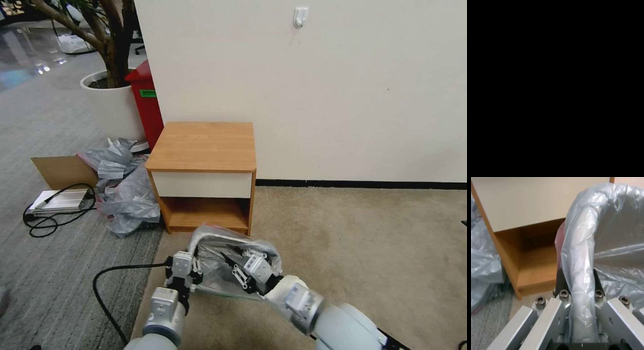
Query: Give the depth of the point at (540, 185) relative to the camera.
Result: 310 millimeters
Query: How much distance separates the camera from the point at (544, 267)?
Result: 550 millimeters
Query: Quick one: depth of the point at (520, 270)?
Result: 559 millimeters
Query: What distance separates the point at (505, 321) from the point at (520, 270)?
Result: 174 millimeters
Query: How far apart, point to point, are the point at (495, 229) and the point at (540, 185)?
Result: 175 millimeters
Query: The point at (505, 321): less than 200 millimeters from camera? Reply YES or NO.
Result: NO
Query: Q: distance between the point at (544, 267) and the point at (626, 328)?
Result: 494 millimeters
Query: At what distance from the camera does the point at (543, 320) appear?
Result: 75 millimeters
